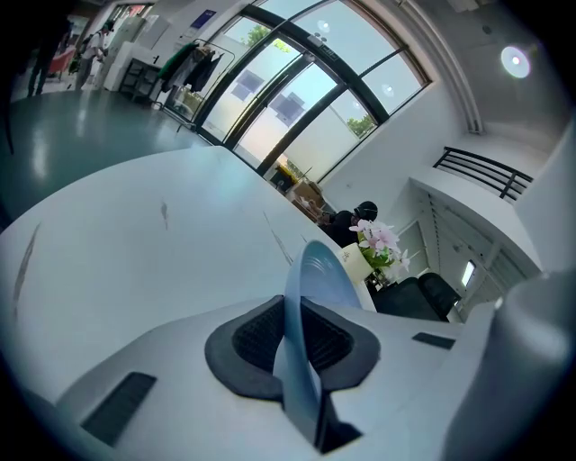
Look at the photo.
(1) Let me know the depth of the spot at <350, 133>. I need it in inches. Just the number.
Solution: 81.0
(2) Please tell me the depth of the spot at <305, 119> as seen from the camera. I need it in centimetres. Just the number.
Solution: 192.8
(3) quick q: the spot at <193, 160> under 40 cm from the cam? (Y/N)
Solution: Y
